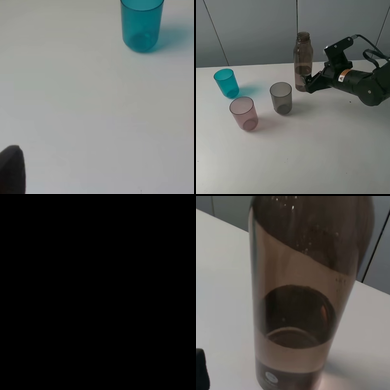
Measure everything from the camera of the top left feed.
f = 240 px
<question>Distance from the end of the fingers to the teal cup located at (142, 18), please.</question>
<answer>13.2 inches</answer>
